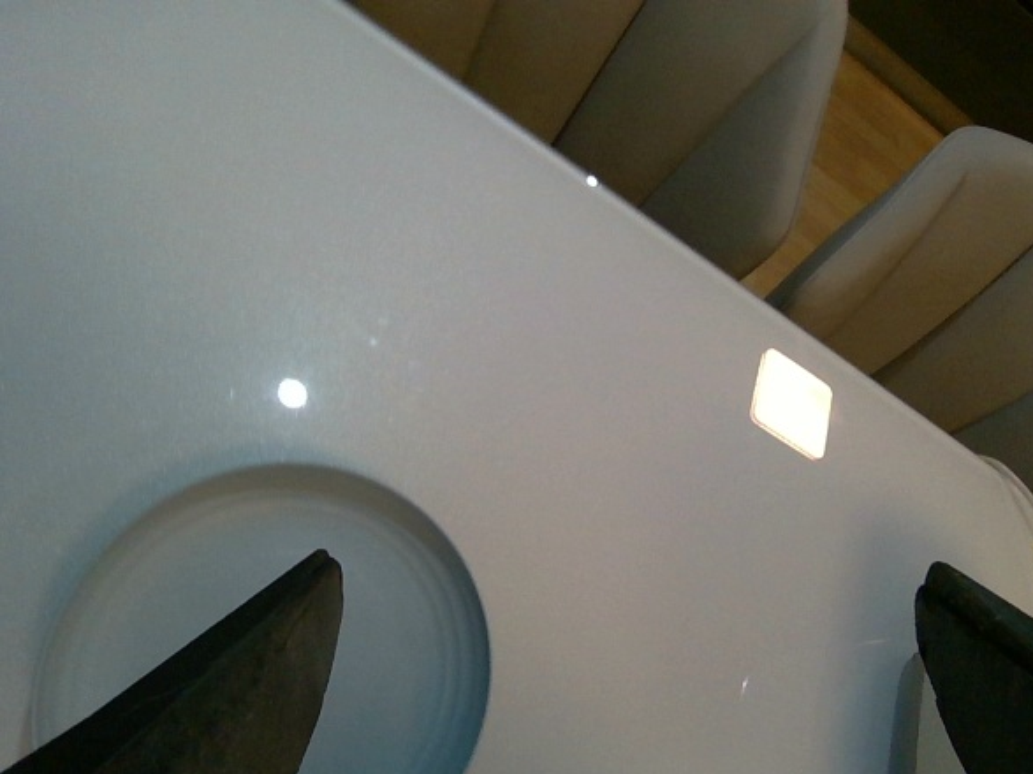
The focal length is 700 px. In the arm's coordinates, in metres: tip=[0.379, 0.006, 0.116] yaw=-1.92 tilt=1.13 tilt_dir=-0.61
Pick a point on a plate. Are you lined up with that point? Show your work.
Plate: pixel (361, 616)
Going straight down, the gripper lands at: (259, 758)
Error right in the picture ≈ 0.034 m
Error up in the picture ≈ 0.069 m
Picture right, in the arm's axes = (cos(yaw), sin(yaw)) = (cos(-1.92), sin(-1.92)) = (-0.342, -0.940)
Picture up, in the arm's axes = (-sin(yaw), cos(yaw)) = (0.940, -0.342)
Move = error right * picture right + error up * picture up = 0.034 * (-0.342, -0.940) + 0.069 * (0.940, -0.342) = (0.053, -0.056) m
Target = tip + move = (0.379, 0.006) + (0.053, -0.056) = (0.432, -0.050) m
Length of the move = sqrt(0.053^2 + (-0.056)^2) = 0.077 m
Lined up (within 0.02 m)? 0.077 >= 0.02, so no
